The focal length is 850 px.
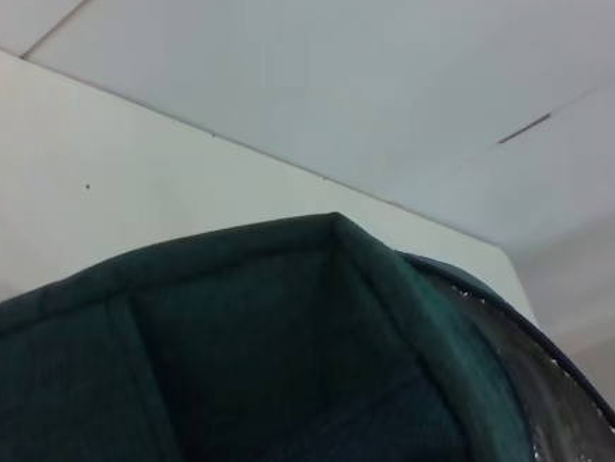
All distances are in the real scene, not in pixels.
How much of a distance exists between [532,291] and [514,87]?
56.2 cm

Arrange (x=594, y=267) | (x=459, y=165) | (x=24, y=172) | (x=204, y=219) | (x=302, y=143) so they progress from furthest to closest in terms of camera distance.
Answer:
(x=594, y=267), (x=459, y=165), (x=302, y=143), (x=204, y=219), (x=24, y=172)

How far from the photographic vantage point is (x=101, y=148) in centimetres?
44.2

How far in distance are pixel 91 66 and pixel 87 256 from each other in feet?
0.36

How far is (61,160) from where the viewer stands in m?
0.41

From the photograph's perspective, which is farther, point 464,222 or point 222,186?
point 464,222

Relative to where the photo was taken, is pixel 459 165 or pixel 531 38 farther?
pixel 459 165

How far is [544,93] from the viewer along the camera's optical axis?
0.61m

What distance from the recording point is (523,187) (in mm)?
767

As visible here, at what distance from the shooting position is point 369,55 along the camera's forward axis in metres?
0.51

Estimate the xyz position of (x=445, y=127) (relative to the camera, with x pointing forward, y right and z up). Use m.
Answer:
(0.618, 0.098, 0.074)

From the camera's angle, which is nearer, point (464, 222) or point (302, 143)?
point (302, 143)

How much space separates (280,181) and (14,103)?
0.22 meters

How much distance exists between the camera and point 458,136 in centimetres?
63.8

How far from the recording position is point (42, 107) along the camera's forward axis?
1.371ft

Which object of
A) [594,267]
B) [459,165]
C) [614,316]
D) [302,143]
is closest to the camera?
[302,143]

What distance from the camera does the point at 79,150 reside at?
0.43 metres

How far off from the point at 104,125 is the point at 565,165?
0.44 meters

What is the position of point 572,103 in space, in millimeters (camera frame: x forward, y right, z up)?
(637, 190, 92)

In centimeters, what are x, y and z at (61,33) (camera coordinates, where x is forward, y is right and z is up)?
(41.2, -12.0, 9.6)

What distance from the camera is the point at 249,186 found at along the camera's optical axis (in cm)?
55.0

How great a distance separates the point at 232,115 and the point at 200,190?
0.06 m

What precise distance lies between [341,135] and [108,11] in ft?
0.71
